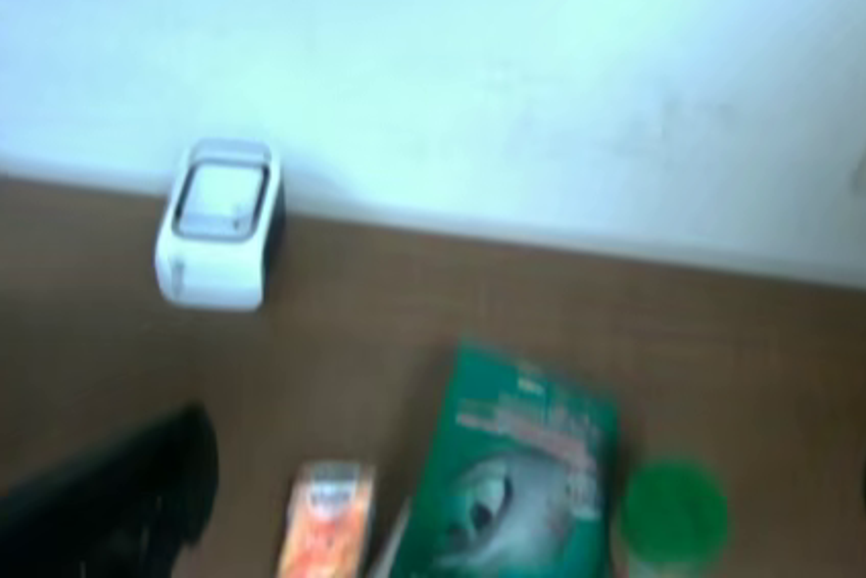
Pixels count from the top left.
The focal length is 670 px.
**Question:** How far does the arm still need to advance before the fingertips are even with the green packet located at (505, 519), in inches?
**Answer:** Approx. 8.8 inches

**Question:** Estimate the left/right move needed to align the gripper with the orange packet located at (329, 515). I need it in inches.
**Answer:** Left: 5.2 inches

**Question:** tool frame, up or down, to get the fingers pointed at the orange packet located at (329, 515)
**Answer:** Down

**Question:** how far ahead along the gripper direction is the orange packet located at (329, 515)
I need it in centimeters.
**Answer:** Approx. 24.0 centimeters

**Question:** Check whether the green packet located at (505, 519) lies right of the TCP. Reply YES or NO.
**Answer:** NO

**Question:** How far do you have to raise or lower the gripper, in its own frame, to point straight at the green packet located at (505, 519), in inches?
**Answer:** Down: 10.9 inches

